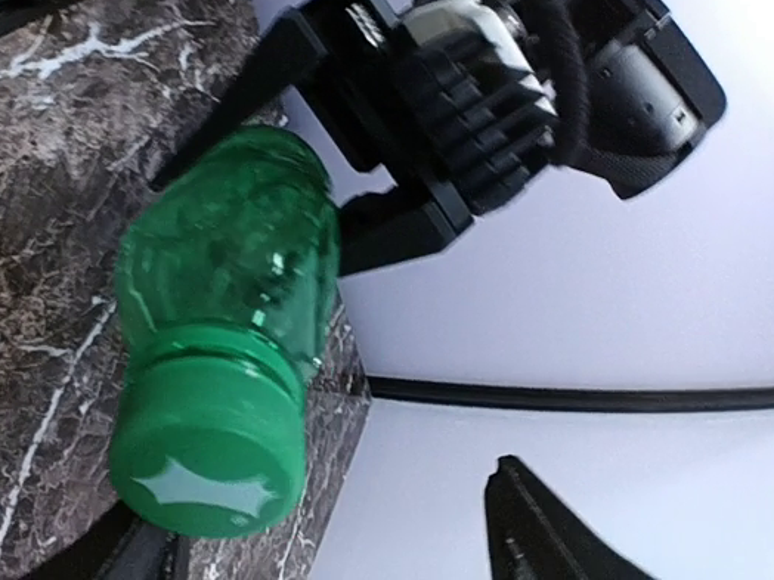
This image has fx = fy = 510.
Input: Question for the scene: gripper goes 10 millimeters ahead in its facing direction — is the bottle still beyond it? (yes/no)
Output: Yes.
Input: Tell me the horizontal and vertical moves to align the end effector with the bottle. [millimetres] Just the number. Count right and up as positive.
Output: -23, +37
